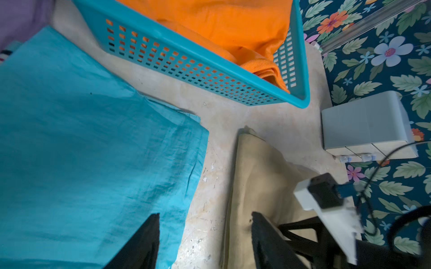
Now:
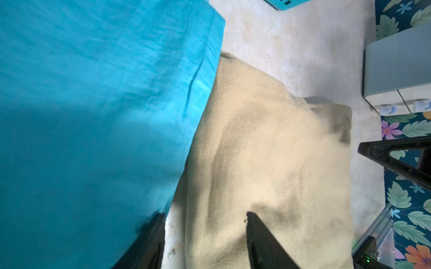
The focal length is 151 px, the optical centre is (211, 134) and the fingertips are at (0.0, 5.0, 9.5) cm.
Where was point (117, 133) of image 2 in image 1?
[153, 209]
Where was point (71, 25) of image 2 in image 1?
[133, 154]
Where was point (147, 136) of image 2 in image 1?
[166, 209]
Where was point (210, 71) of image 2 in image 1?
[200, 167]
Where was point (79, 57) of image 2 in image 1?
[136, 170]
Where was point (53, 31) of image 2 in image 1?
[125, 159]
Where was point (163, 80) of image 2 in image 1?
[175, 177]
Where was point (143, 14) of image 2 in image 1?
[166, 142]
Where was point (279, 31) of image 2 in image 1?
[248, 117]
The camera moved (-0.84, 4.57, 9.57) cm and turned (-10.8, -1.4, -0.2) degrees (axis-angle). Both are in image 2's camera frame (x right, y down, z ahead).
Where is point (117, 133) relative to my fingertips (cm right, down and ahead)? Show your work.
Match in image 1: (153, 209)
Lens distortion: small
Corrected for the turn = (153, 209) rotated by (10.8, 1.4, 0.2) degrees = (161, 176)
Shift in x = 161 − 117 = 44 px
Pixels from centre = 161 − 211 = -50 px
Depth = (focal length × move right − pixels from centre × move ahead) / shift = (151 × (-0.84) − (-50) × 9.57) / 44 = (-126.84 − (-478.5)) / 44 = 351.66 / 44 = 8.0 cm
Right of the camera = (x − centre x) × depth / focal length = (117 − 211) × 8.0 / 151 = -5.0 cm
Down from the camera = (y − centre y) × depth / focal length = (133 − 134) × 8.0 / 151 = -0.1 cm
Offset = (right, down, depth) − fingertips = (-5.0, -0.1, 8.0) − (0.0, 5.0, 9.5) = (-5.0, -5.1, -1.5) cm
Between the fingers? no
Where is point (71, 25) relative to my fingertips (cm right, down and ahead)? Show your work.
Match in image 1: (133, 154)
Lens distortion: small, but non-square pixels can throw off triangulation
Depth by eye ≈ 8.3 cm
Right of the camera ≈ -7.7 cm
Down from the camera ≈ -5.6 cm
Offset = (right, down, depth) − fingertips = (-7.7, -5.6, 8.3) − (0.0, 5.0, 9.5) = (-7.7, -10.6, -1.2) cm
Between the fingers? no
